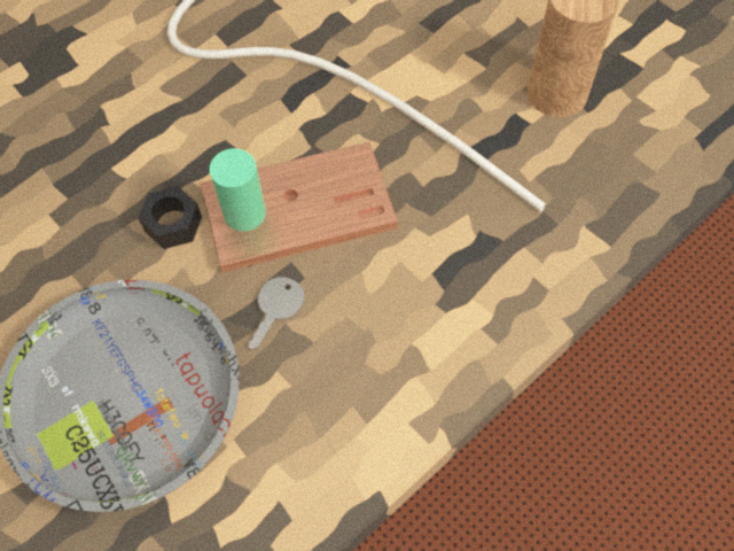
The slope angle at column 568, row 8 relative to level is 1°.
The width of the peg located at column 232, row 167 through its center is 3 centimeters.
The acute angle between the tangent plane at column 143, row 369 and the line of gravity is 90°.
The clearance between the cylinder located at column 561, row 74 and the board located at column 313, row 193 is 12 centimeters.
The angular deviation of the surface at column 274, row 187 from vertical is 90°.
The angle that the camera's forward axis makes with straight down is 27°.
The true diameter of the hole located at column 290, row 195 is 1 centimeter.
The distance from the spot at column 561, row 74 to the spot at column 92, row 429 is 35 centimeters.
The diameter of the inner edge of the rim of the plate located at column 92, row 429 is 13 centimeters.
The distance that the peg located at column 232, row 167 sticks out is 5 centimeters.
